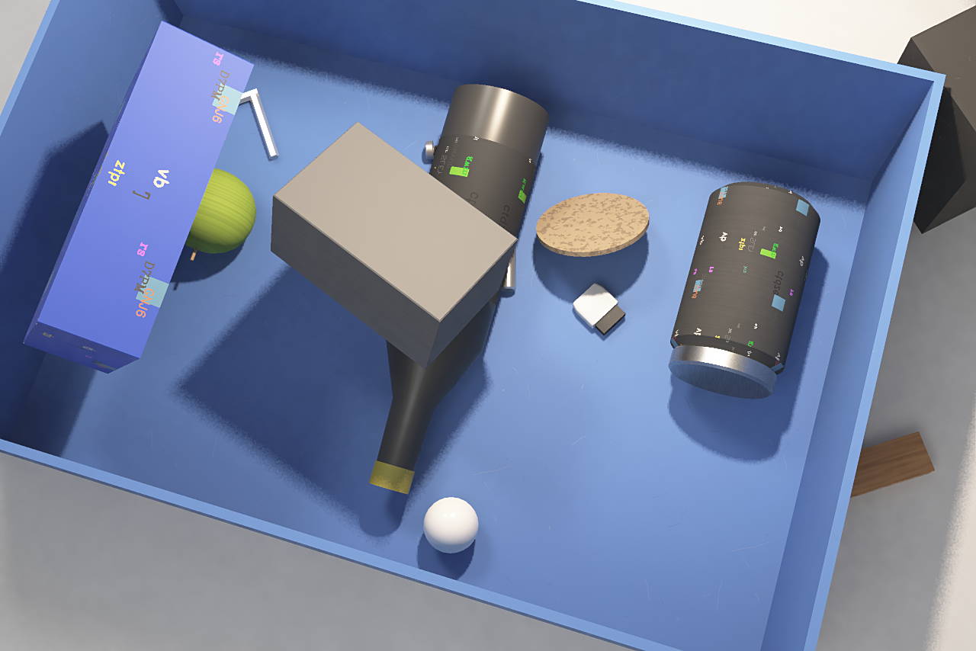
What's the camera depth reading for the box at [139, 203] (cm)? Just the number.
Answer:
71.4
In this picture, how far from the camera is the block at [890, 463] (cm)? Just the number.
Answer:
83.1
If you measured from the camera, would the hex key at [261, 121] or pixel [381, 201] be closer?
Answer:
pixel [381, 201]
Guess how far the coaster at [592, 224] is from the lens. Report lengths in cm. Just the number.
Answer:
87.6
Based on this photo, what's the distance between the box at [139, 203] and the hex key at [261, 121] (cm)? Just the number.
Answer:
25.5
